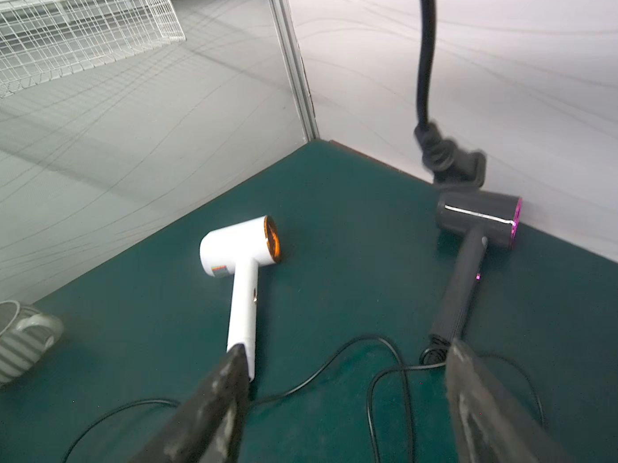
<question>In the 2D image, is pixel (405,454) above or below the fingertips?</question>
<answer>below</answer>
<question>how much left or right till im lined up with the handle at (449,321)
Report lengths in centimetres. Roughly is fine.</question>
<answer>right: 13 centimetres</answer>
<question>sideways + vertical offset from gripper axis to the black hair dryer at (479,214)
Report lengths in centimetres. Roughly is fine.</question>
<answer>right: 20 centimetres; down: 14 centimetres</answer>
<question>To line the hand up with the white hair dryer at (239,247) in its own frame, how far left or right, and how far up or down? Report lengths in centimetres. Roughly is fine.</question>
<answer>left: 17 centimetres; down: 20 centimetres</answer>
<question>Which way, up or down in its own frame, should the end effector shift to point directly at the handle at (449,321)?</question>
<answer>down</answer>
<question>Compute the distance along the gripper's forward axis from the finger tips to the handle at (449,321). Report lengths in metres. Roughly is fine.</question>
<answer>about 0.20 metres</answer>
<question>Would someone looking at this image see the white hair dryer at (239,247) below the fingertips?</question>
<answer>no</answer>
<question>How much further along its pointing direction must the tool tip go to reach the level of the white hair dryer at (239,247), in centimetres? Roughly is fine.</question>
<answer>about 33 centimetres</answer>
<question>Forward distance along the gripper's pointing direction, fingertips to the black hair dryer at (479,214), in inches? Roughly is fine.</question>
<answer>about 13 inches</answer>
